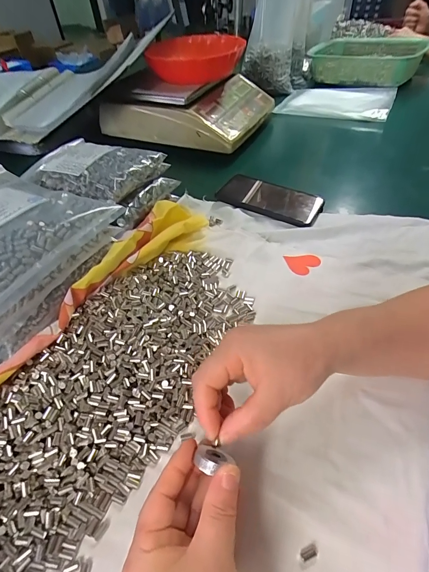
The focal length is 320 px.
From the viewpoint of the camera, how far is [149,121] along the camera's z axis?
0.664m

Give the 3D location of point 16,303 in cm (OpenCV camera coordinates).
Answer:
(-19.3, 1.7, 31.4)

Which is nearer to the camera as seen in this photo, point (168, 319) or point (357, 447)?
point (357, 447)

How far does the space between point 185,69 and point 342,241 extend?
0.477 m

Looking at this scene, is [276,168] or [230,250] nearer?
[230,250]

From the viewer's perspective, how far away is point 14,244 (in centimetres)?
31.5

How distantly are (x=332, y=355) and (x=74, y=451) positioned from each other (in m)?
0.222

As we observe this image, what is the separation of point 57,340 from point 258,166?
22.37 inches

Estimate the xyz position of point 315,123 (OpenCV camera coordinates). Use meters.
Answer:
(0.240, -0.387, 0.765)

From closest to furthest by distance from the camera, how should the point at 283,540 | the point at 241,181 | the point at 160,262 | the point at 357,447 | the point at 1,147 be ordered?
1. the point at 283,540
2. the point at 357,447
3. the point at 160,262
4. the point at 241,181
5. the point at 1,147

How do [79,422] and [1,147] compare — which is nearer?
[79,422]

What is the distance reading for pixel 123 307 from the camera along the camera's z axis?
36.2 centimetres

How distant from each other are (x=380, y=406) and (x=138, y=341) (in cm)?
23.6

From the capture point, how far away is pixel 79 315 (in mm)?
370

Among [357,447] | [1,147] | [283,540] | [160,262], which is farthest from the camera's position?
[1,147]

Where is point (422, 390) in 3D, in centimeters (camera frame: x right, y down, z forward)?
(18.9, 9.5, 29.4)

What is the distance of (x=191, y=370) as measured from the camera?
31.9 centimetres

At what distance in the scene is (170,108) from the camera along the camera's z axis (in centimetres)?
62.3

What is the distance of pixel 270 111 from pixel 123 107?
35.4 centimetres

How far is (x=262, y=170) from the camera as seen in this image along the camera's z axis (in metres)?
0.723

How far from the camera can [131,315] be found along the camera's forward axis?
1.163 ft

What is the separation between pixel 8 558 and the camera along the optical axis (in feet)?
0.749

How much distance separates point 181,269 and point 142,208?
4.70 inches
